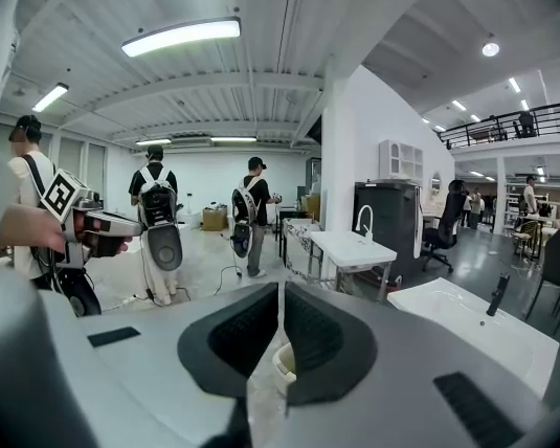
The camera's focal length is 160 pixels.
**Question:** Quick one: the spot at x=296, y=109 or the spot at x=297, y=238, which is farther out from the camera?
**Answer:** The spot at x=296, y=109.

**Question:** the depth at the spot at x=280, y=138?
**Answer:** Around 4.2 metres.

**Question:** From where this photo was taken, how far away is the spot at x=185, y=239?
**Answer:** Around 2.7 metres.

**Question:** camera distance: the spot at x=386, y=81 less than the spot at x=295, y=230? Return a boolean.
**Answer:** False

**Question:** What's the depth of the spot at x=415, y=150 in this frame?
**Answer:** Around 2.4 metres.

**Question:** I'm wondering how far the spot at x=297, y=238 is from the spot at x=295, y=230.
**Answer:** Around 0.1 metres.

